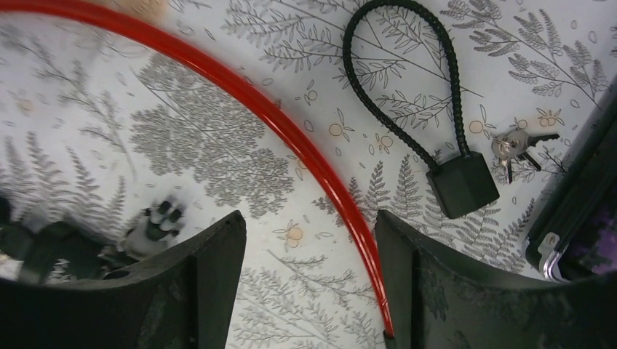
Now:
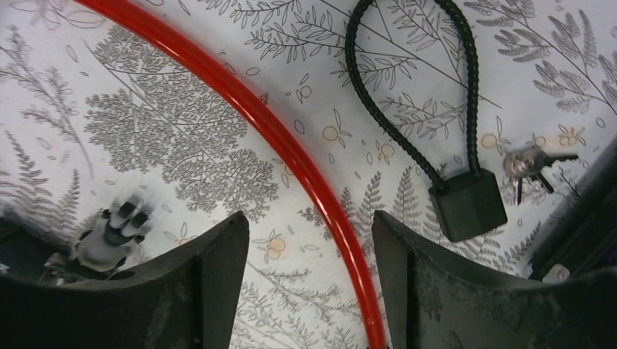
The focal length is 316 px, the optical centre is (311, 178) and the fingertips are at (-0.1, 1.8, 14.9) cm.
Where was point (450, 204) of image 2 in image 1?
[444, 184]
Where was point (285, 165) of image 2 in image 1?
[298, 160]
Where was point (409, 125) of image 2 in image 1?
[404, 117]
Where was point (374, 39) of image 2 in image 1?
[366, 47]
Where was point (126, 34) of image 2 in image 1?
[163, 59]
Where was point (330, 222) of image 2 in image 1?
[341, 210]
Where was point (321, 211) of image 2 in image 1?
[333, 200]
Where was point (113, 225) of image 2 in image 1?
[153, 220]
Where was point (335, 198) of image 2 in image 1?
[343, 188]
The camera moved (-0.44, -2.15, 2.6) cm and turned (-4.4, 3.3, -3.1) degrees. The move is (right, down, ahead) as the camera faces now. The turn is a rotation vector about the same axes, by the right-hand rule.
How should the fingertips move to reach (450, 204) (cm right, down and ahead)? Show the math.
Match in image 1: (444, 184)
Lens distortion: small
Corrected for the turn = (444, 184) rotated by (4.4, -3.3, 3.1) degrees = (423, 166)
Parallax in y = 166 - 204 = -38 px
Pixels from centre = 166 - 178 = -12 px
Depth = (focal length · move down - pixels from centre · move ahead) / parallax = (316 · (-2.15) - (-12) · 2.6) / (-38) = (-679.4 - (-31.2)) / (-38) = -648.2 / (-38) = 17.1 cm
Right of the camera = (x - centre x) · depth / focal length = (450 - 311) · 17.1 / 316 = 7.5 cm
Down from the camera = (y - centre y) · depth / focal length = (204 - 178) · 17.1 / 316 = 1.4 cm
From the fingertips = (right, down, depth) - fingertips = (7.5, 1.4, 17.1) - (-0.1, 1.8, 14.9) = (7.6, -0.4, 2.2) cm
Between the fingers? no
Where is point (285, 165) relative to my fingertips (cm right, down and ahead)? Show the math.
Match in image 1: (298, 160)
Lens distortion: small
Corrected for the turn = (298, 160) rotated by (4.4, -3.3, 3.1) degrees = (281, 134)
Parallax in y = 134 - 165 = -31 px
Pixels from centre = 134 - 178 = -44 px
Depth = (focal length · move down - pixels from centre · move ahead) / parallax = (316 · (-2.15) - (-44) · 2.6) / (-31) = (-679.4 - (-114.4)) / (-31) = -565 / (-31) = 18.2 cm
Right of the camera = (x - centre x) · depth / focal length = (285 - 311) · 18.2 / 316 = -1.5 cm
Down from the camera = (y - centre y) · depth / focal length = (165 - 178) · 18.2 / 316 = -0.7 cm
From the fingertips = (right, down, depth) - fingertips = (-1.5, -0.7, 18.2) - (-0.1, 1.8, 14.9) = (-1.4, -2.5, 3.3) cm
Between the fingers? no
